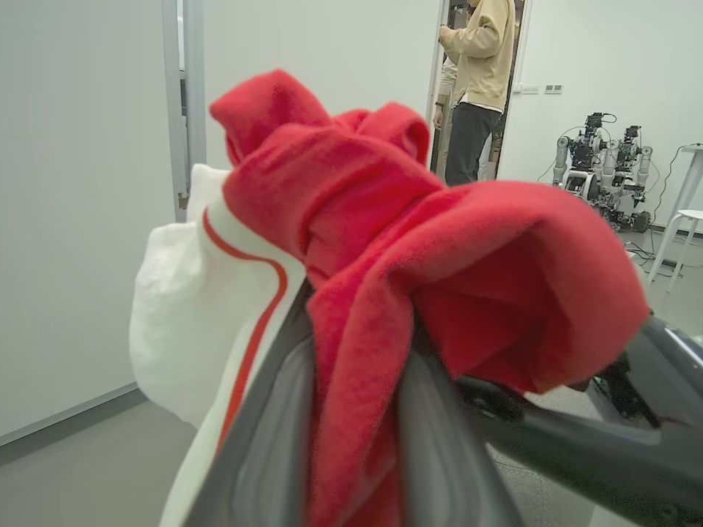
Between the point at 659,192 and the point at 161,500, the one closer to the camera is the point at 161,500.
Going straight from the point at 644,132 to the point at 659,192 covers 22.3 inches.
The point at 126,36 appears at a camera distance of 24.6 inches.
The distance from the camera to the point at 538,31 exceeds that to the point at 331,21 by 93.5 inches.
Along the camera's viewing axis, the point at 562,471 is 3.6 inches out.
